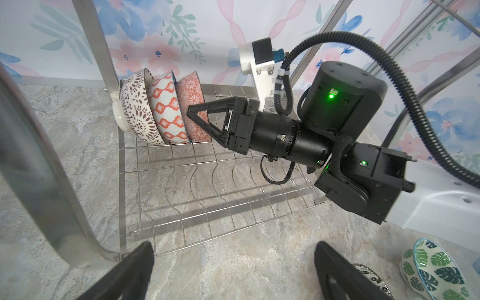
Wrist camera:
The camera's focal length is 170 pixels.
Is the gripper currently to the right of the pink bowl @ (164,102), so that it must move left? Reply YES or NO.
YES.
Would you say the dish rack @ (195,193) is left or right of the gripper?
Left.
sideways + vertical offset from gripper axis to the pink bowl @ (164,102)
Left by 9.9 centimeters, up by 4.2 centimeters.
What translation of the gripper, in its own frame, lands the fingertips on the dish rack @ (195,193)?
Left by 7.3 centimeters, down by 11.5 centimeters, forward by 19.1 centimeters.
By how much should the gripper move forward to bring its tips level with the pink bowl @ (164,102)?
18.2 centimeters.
